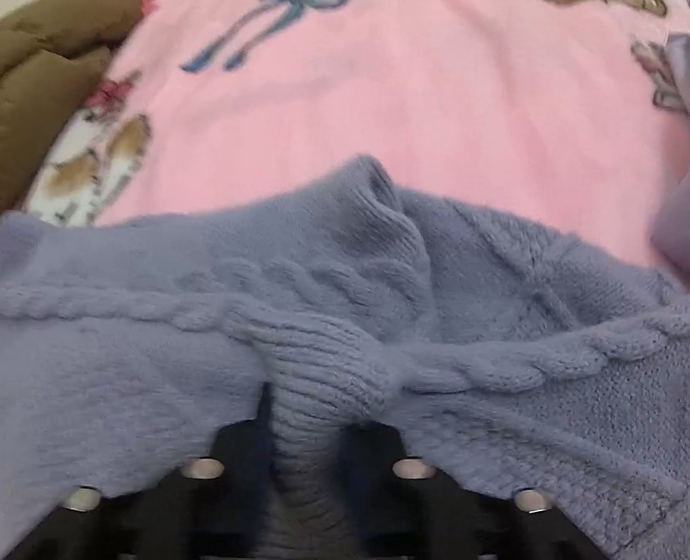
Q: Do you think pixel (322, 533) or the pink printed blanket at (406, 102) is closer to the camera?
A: pixel (322, 533)
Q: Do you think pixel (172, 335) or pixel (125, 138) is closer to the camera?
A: pixel (172, 335)
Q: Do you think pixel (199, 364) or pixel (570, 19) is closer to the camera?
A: pixel (199, 364)
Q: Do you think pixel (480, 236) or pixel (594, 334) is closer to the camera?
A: pixel (594, 334)
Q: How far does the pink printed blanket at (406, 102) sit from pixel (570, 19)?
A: about 7.5 inches
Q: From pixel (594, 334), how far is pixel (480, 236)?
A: about 2.5 inches
